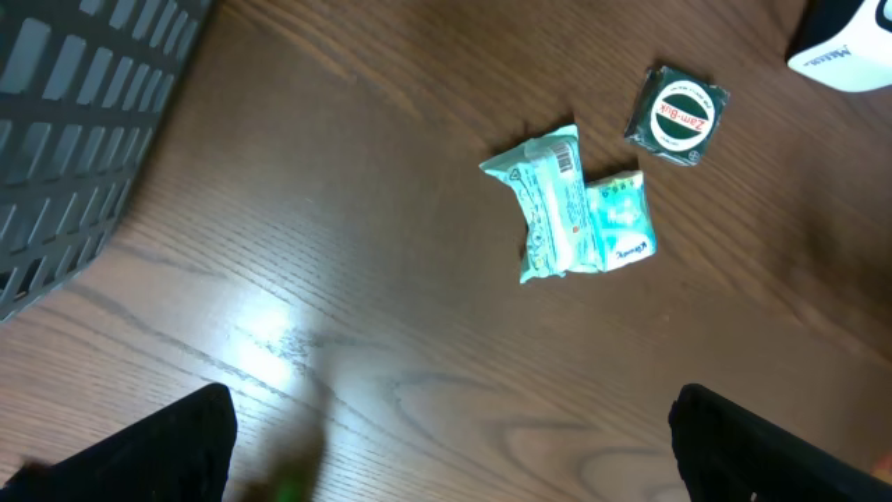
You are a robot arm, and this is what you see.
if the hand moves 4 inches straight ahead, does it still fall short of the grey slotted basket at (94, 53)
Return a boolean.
True

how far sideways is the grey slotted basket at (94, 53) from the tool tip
Left: 158 millimetres

